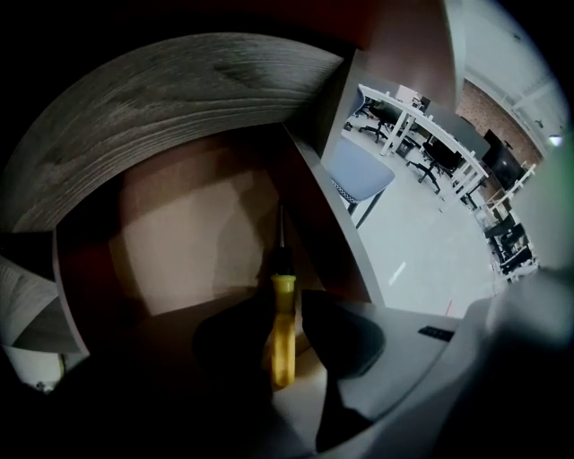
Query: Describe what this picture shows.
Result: A gripper holds a yellow-handled screwdriver in front of a wood-grain compartment, with an office of desks and chairs in the background.
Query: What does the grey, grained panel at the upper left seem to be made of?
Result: It seems to be made of wood or a wood-look laminate.
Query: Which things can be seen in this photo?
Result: A yellow-handled screwdriver, dark gripper fingers, a wood-grain compartment, chairs and white-framed desks are in view.
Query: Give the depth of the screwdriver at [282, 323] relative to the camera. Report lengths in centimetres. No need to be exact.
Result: 9
